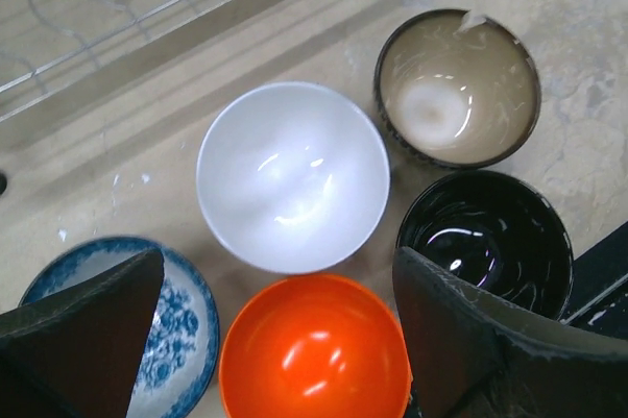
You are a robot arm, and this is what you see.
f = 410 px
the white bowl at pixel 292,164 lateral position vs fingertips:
right by 0.4 cm
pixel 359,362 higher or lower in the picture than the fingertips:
lower
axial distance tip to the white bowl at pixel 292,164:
13.6 cm
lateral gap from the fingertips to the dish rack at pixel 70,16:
left by 17.6 cm
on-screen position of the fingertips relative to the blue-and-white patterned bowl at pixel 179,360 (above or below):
above
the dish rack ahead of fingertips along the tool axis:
24.3 cm
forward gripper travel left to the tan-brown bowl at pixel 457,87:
19.0 cm
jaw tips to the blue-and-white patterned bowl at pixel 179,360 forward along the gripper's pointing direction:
1.6 cm
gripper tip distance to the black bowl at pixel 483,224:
20.0 cm
